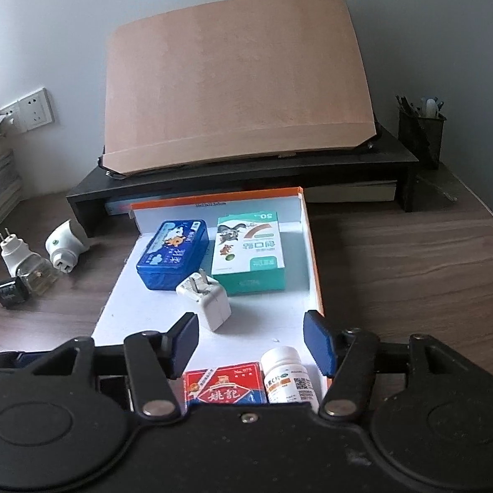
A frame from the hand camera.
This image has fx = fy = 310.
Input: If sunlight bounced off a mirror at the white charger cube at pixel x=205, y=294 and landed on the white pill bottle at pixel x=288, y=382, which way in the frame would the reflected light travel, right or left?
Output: Right.
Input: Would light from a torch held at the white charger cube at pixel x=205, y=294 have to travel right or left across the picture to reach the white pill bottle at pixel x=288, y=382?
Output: Right.
